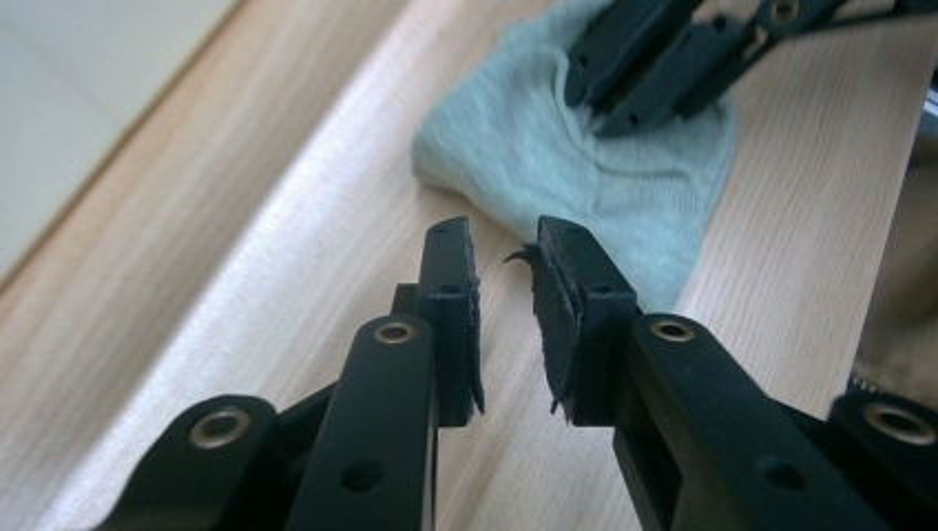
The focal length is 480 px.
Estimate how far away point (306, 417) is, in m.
0.067
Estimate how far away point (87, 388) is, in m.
0.120
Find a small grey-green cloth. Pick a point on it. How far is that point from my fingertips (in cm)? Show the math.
Where the fingertips would meet: pixel (512, 274), depth ~ 11.2 cm
Small grey-green cloth: pixel (505, 147), depth ~ 10.8 cm
Forward = object depth - fingertip depth = 10.8 - 11.2 = -0.4 cm
Right of the fingertips ~ -0.2 cm
Down from the fingertips ~ -2.9 cm
Total distance = sqrt(forward**2 + right**2 + down**2) = sqrt((-0.4)**2 + (-0.2)**2 + (-2.9)**2) = 2.9 cm
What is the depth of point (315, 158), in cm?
14.1
